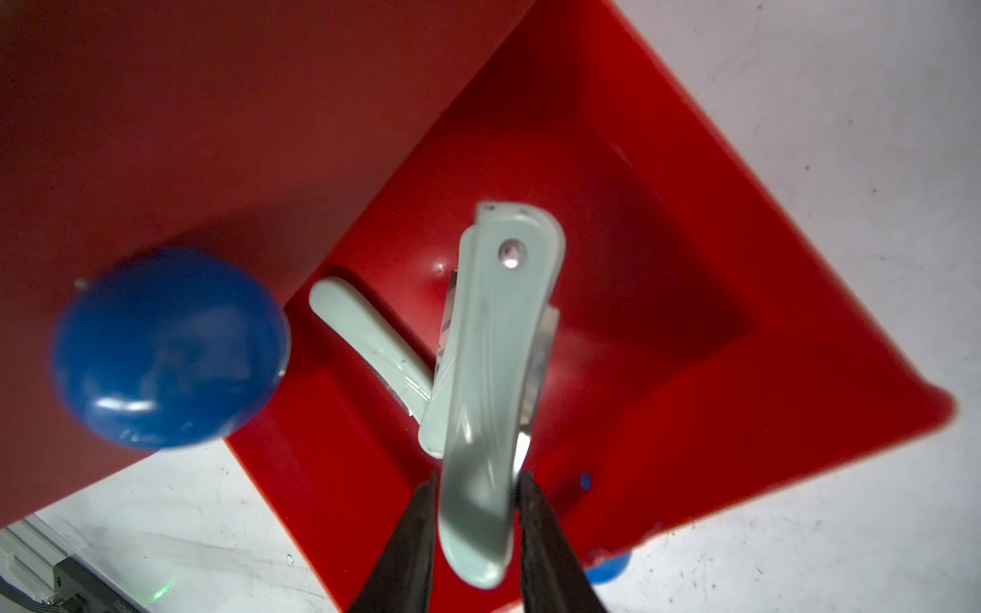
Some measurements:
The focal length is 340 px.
- Suppose the blurred blue knob gets nudged to the right in the picture; would it end up more centred?
(A) yes
(B) no
- A
- Would the horizontal pixel coordinate of the centre be larger than that of the pulled-out red drawer at [690, 297]?
(A) no
(B) yes
- A
- If the pulled-out red drawer at [690, 297] were shoved to the right across the picture, would it head toward the middle or the edge?
(A) the edge
(B) the middle
- A
- Where, left or right, would the blurred blue knob be in a top-bottom flipped copy of the picture?
(A) right
(B) left
- B
